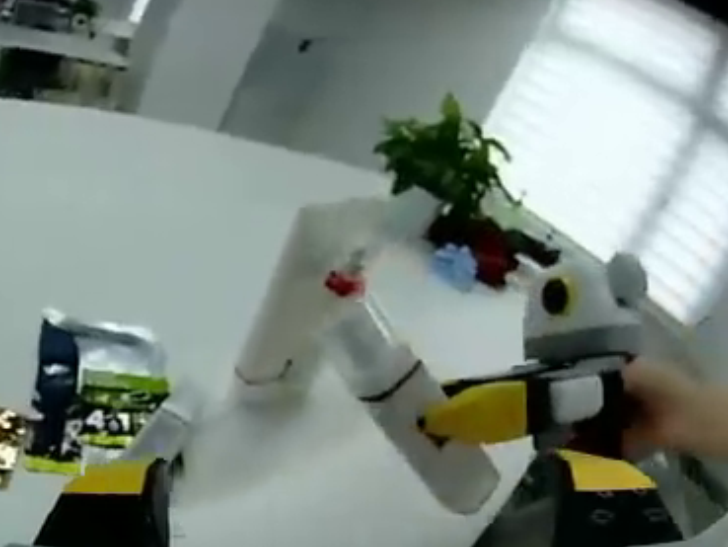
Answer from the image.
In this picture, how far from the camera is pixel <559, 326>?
Around 24.7 cm
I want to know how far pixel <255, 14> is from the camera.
Around 243.4 cm
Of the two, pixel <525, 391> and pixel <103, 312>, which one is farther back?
Pixel <103, 312>
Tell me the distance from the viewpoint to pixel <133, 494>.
Around 7.8 cm
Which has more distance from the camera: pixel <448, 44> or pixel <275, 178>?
Pixel <448, 44>
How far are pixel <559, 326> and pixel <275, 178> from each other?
Around 87.5 cm
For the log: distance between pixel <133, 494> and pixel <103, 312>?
Around 32.5 cm
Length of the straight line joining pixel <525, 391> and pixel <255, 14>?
Around 303.1 cm
